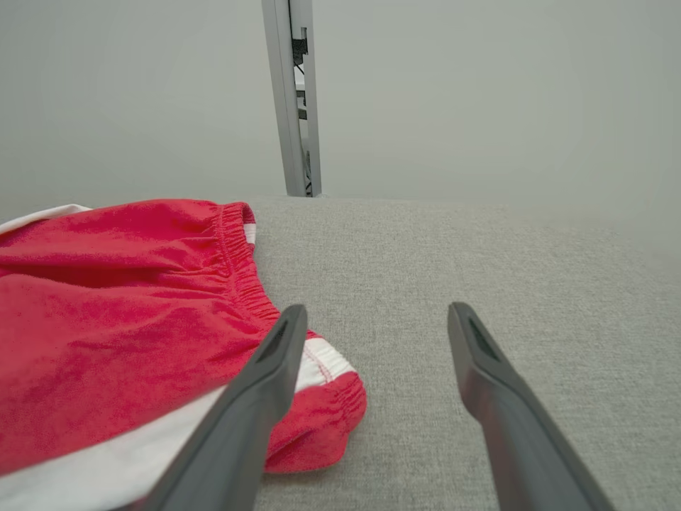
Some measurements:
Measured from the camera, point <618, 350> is 188 millimetres away.
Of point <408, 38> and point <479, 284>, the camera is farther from point <408, 38>.
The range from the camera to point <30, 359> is 156 millimetres.
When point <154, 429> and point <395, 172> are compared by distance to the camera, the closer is point <154, 429>.
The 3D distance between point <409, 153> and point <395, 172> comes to 42 millimetres.
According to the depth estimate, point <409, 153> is 631 millimetres from the camera.
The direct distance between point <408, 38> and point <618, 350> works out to 521 millimetres.
